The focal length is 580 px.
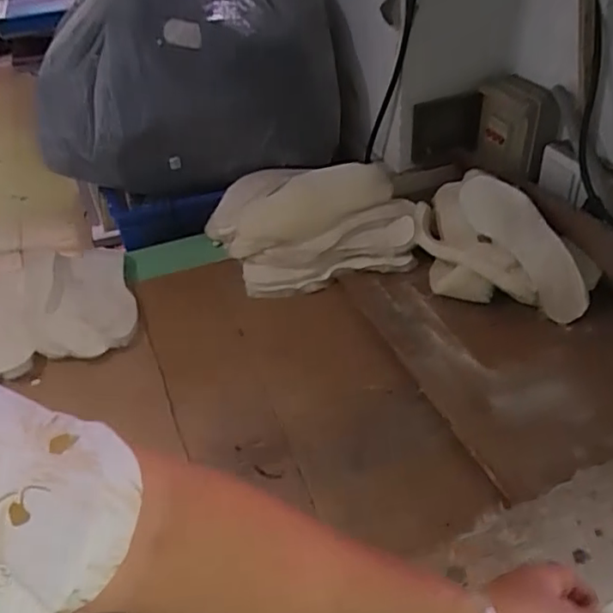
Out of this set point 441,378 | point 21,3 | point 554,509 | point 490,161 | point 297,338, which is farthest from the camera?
point 21,3

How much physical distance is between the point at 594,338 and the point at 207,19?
2.644 ft

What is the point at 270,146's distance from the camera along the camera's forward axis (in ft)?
3.40

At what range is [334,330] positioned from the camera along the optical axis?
0.87 metres

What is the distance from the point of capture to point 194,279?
3.293 ft

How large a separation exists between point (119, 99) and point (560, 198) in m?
0.74

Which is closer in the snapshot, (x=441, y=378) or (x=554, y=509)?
(x=554, y=509)

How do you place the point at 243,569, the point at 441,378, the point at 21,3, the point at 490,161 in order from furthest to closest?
the point at 21,3 > the point at 490,161 > the point at 441,378 > the point at 243,569

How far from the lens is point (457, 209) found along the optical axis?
0.95m

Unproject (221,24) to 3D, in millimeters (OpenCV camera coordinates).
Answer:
(-149, -492, 1019)

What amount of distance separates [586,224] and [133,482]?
72.0 cm

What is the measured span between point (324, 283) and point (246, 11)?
47.8 centimetres

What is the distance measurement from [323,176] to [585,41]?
43.4cm

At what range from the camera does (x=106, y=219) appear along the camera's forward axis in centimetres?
232.1

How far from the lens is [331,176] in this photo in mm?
1006

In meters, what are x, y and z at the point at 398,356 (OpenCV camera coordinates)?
(0.128, 0.070, 0.811)

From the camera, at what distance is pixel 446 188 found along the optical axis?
100.6 centimetres

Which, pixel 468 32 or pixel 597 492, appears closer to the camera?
pixel 597 492

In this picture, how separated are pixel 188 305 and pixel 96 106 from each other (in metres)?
0.39

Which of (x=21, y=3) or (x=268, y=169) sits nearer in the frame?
(x=268, y=169)

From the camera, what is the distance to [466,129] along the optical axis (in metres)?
1.01

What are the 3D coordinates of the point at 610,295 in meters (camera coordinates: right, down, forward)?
(0.453, -0.016, 0.869)

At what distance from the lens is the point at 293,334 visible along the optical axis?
88.5 cm
